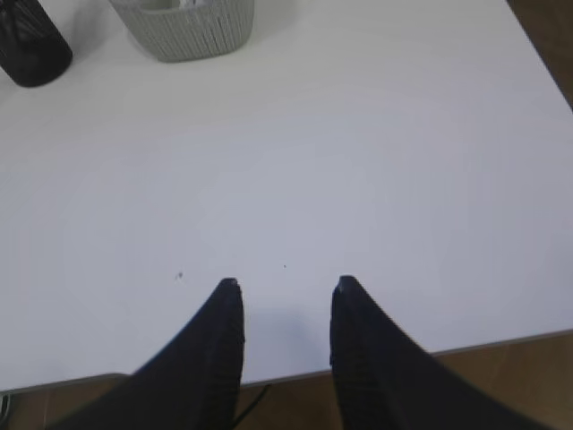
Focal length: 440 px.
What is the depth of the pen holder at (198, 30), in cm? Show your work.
True size ~ 13.3 cm
Edge pixels: (130, 30), (251, 30)
Size in the image = 251 - 130 = 121 px
Depth = focal length * true size / size in the image = 440 * 13.3 / 121 = 48.4 cm
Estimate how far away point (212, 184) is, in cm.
43.4
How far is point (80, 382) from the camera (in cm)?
36.4
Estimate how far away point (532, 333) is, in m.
0.331
